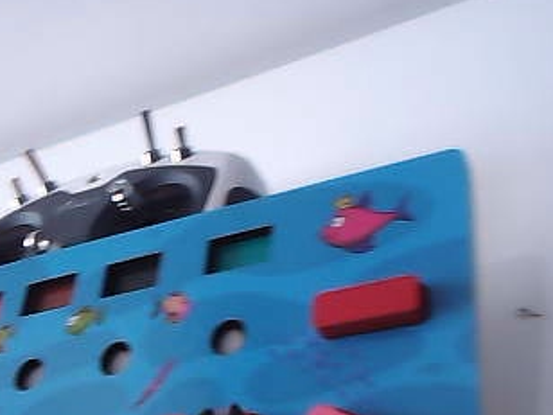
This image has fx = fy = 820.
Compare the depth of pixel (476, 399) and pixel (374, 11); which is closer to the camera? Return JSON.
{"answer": "pixel (476, 399)"}
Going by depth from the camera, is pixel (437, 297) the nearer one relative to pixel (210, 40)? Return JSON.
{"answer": true}
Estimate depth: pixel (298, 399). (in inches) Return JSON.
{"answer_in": 9.0}
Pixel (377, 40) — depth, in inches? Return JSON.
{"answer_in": 21.2}
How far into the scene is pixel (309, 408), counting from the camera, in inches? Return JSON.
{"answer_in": 8.9}
